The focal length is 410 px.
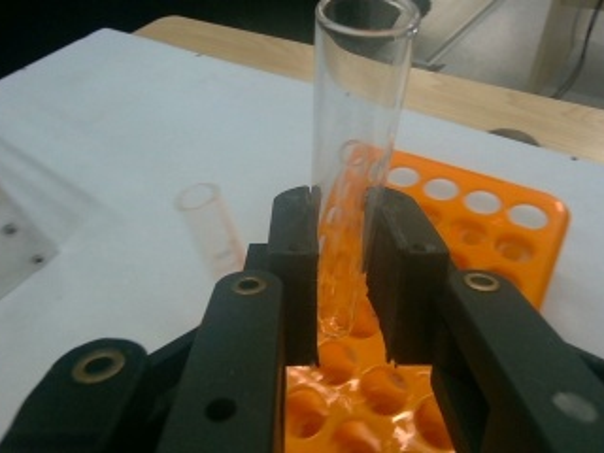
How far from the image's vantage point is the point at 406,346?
82mm

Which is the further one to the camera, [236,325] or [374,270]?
[374,270]

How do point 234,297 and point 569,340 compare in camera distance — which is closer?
point 234,297

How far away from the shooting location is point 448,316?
0.238 feet

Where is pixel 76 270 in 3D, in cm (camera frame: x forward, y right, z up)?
(28.4, -15.5, -3.0)

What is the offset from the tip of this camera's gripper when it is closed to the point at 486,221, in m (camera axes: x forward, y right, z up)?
(0.091, 0.081, 0.009)

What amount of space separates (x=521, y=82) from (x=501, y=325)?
1.815 metres

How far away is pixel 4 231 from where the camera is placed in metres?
0.262

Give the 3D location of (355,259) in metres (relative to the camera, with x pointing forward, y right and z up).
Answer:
(0.091, 0.012, -0.007)

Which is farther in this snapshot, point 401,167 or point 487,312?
point 401,167

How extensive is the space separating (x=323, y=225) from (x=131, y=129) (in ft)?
1.187

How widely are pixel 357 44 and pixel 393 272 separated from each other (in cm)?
4.2

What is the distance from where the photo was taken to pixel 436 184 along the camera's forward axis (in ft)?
0.746

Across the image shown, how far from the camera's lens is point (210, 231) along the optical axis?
0.484ft

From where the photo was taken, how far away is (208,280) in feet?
0.863

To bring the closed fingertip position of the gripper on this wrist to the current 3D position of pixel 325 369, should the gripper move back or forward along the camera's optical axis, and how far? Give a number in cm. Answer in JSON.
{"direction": "forward", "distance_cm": 5.2}

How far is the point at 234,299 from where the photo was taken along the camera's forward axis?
2.76 inches

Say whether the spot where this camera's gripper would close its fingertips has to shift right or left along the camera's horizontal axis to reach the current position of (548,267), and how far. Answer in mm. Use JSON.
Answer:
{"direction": "right", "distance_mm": 99}

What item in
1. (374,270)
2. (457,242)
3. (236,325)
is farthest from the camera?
(457,242)

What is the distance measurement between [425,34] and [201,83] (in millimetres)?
1834

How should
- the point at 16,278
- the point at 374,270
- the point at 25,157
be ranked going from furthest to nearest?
the point at 25,157, the point at 16,278, the point at 374,270

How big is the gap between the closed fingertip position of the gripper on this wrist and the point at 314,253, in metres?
0.036

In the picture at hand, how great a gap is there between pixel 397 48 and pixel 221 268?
0.376 feet

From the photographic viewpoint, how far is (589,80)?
1.429 meters

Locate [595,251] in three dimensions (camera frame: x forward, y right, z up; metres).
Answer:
(0.238, 0.174, -0.015)

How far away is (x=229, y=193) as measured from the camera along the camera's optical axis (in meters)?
0.314

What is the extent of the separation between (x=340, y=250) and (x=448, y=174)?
0.527ft
